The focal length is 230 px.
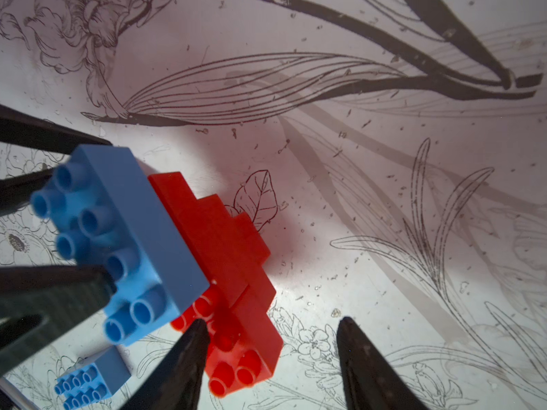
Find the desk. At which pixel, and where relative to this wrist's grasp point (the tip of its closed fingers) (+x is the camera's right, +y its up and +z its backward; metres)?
[429,220], offset (0.082, 0.041, -0.026)

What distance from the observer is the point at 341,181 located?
5.16 inches

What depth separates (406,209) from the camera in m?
0.12

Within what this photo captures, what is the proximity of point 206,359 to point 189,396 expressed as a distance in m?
0.02

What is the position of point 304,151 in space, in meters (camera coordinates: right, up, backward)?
(0.018, 0.029, -0.134)

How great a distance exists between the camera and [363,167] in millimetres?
127

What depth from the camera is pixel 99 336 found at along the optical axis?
0.721 feet

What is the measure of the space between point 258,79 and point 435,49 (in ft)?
0.29

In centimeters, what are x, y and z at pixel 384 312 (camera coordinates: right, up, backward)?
(6.6, -5.9, -13.8)

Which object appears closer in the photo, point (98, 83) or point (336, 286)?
point (336, 286)

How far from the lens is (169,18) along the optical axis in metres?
0.14

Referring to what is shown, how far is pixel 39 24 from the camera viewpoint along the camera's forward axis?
0.17 metres

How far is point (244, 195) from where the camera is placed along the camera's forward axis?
0.15 meters

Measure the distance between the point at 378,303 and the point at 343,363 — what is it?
6.0 centimetres

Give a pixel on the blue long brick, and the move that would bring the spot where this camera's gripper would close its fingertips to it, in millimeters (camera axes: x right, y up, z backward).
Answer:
(148,227), offset (-46, 41, 13)

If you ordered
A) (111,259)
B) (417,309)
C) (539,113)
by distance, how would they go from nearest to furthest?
1. (111,259)
2. (539,113)
3. (417,309)

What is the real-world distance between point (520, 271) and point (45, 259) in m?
0.36

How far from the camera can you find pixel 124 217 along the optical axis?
77 mm

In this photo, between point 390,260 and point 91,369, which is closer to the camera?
point 390,260
